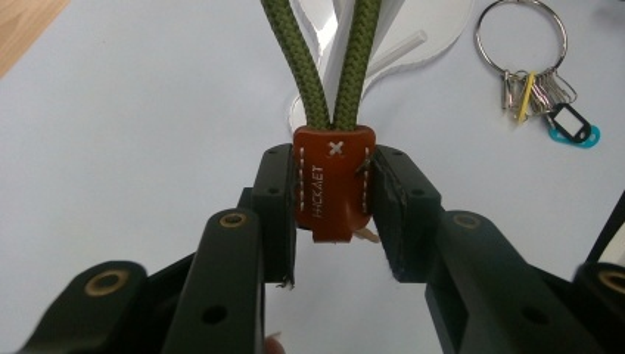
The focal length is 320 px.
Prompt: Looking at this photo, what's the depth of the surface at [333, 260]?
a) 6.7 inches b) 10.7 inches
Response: b) 10.7 inches

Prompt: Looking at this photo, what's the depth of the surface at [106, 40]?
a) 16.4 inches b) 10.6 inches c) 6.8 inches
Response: b) 10.6 inches

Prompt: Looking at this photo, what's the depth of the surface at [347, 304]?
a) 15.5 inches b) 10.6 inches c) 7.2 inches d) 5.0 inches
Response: b) 10.6 inches

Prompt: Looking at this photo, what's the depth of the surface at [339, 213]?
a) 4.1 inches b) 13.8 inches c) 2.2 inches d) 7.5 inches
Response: a) 4.1 inches

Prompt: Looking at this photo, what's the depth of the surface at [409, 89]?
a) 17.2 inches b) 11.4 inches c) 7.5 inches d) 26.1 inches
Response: b) 11.4 inches

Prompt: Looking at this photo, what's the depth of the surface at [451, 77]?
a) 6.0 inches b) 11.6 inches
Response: b) 11.6 inches

